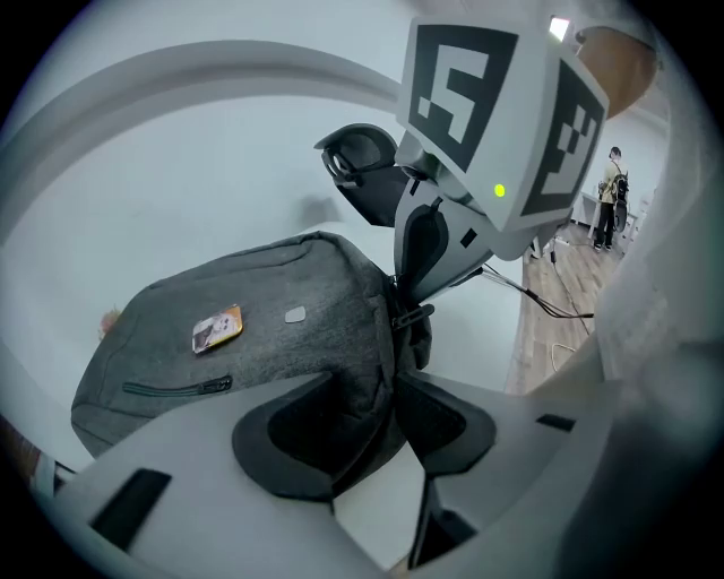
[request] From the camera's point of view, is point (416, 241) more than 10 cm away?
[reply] yep
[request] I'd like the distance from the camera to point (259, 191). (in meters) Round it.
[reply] 0.54 m
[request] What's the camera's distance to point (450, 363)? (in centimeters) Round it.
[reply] 13 cm
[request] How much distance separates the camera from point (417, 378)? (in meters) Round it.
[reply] 0.09 m
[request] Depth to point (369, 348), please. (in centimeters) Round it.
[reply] 12 cm
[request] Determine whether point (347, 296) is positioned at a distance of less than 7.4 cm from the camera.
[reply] nope
